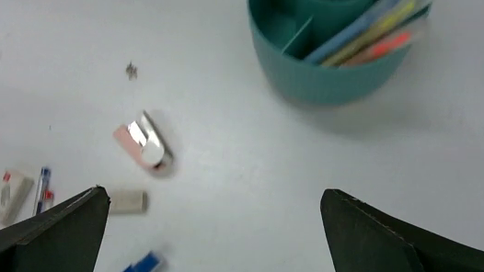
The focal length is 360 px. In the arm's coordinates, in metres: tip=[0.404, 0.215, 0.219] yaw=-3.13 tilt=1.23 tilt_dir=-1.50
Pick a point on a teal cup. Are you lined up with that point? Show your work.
Teal cup: at (326, 83)
Where the gripper would land if lowered vertically: (254, 246)
Error right in the image ≈ 0.070 m
Error up in the image ≈ 0.121 m
Image right, in the arm's axes = (cos(yaw), sin(yaw)) = (cos(-3.13), sin(-3.13)) = (-1.000, -0.012)
Image up, in the arm's axes = (-sin(yaw), cos(yaw)) = (0.012, -1.000)
Move = error right × image right + error up × image up = 0.070 × (-1.000, -0.012) + 0.121 × (0.012, -1.000) = (-0.069, -0.122) m
Target = tip + move = (0.404, 0.215) + (-0.069, -0.122) = (0.335, 0.093) m
Length of the move = √((-0.069)² + (-0.122)²) = 0.140 m
Lined up (within 0.02 m)? 0.140 ≥ 0.02, so no
